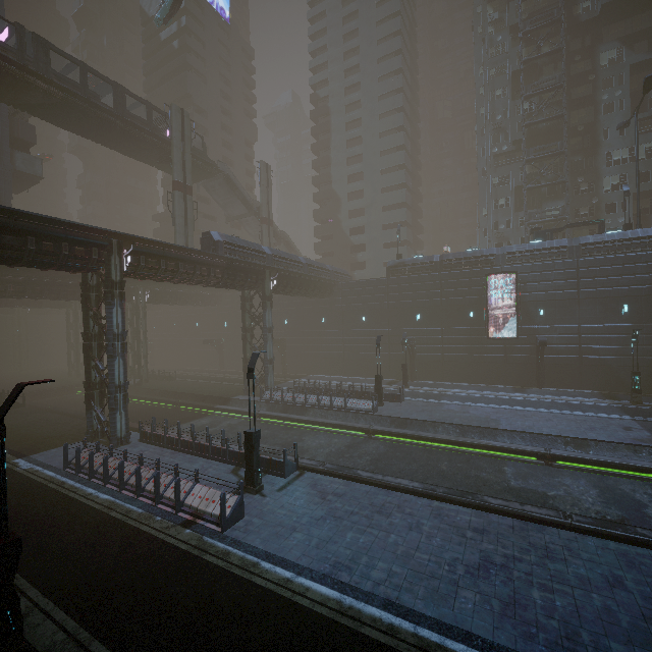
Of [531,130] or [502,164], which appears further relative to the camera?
[502,164]

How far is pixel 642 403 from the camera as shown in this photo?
24.1 m

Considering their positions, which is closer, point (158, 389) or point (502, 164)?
point (158, 389)

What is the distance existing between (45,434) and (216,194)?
3566 centimetres

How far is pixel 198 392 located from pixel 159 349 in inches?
1216

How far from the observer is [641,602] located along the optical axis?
25.0ft

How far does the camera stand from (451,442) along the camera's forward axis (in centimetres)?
1966

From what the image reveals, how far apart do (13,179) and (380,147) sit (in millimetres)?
48783

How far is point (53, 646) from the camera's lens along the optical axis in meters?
7.00

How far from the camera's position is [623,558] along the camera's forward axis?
355 inches

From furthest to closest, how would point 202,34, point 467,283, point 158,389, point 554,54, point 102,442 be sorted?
point 202,34 > point 554,54 > point 158,389 > point 467,283 > point 102,442

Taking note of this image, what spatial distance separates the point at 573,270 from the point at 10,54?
48953mm

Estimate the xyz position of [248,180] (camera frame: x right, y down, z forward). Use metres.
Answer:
(-15.57, -29.00, 65.12)

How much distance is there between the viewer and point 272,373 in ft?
102

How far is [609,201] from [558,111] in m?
12.5

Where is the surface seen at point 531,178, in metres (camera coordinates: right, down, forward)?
(26.41, -18.94, 41.94)

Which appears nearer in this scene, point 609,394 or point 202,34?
point 609,394

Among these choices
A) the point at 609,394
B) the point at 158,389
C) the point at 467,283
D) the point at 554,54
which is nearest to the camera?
the point at 609,394

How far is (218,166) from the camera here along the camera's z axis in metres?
42.1

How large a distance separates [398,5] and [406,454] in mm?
66449

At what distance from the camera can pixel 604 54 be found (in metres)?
39.4

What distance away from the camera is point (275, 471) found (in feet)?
48.0

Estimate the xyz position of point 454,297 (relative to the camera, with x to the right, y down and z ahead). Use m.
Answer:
(13.75, -2.99, 34.78)
